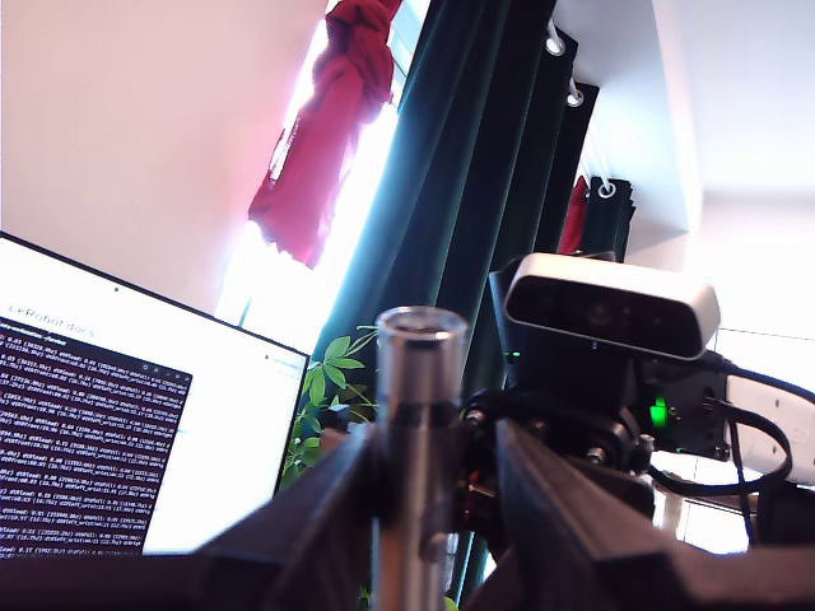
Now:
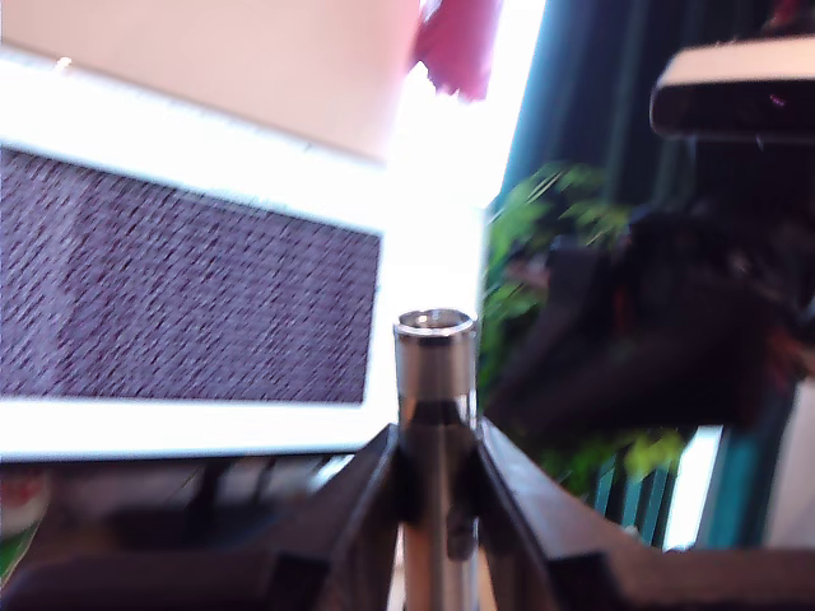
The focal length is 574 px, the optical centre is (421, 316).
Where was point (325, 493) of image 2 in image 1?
on the gripper
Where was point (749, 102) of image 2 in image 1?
moved
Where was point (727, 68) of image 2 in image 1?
moved
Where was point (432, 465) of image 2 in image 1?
moved
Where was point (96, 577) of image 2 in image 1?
on the gripper
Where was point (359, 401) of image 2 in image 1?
hidden
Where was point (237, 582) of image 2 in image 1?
on the gripper
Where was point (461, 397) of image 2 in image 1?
moved
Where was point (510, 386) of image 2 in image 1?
moved
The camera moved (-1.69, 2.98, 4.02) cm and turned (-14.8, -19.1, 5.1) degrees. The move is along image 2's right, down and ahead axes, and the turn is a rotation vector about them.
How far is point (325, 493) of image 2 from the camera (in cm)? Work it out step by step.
Same point in image 1: it moves with the camera, so can't triangulate
Depth ≈ 9.7 cm
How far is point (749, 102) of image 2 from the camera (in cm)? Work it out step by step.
Same point in image 1: it moved, so can't triangulate
Depth ≈ 22.1 cm
